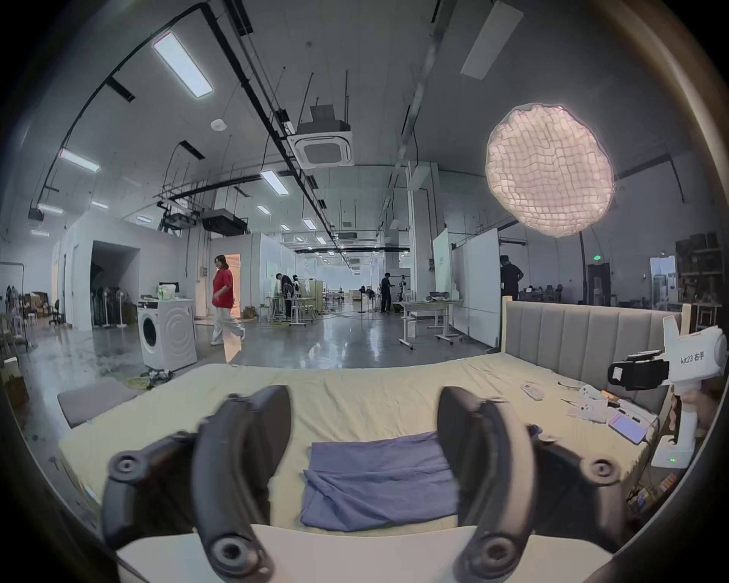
The segment joining the surface at column 220, row 142 and the surface at column 480, row 249 has a length of twenty-three feet.
Relative to the camera, the surface at column 370, row 139 sits at a depth of seventeen feet.
The segment joining the surface at column 370, row 139 and the surface at column 191, row 242 has a length of twenty-two feet.
Straight-line distance, the surface at column 451, row 187 to the surface at column 294, row 148: twenty feet.
